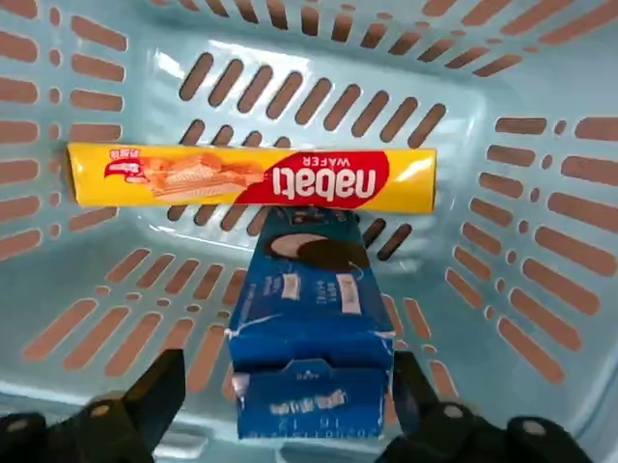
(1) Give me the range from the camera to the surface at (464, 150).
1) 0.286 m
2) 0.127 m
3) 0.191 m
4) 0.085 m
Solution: 1
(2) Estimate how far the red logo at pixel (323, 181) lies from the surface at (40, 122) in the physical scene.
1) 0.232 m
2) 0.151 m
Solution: 2
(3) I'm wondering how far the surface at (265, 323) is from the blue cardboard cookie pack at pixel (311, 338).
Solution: 0.018 m.
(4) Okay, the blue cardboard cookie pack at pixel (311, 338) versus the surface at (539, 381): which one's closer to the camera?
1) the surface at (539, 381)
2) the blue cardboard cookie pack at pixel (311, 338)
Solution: 2
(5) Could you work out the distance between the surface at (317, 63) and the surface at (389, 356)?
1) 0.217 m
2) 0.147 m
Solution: 1
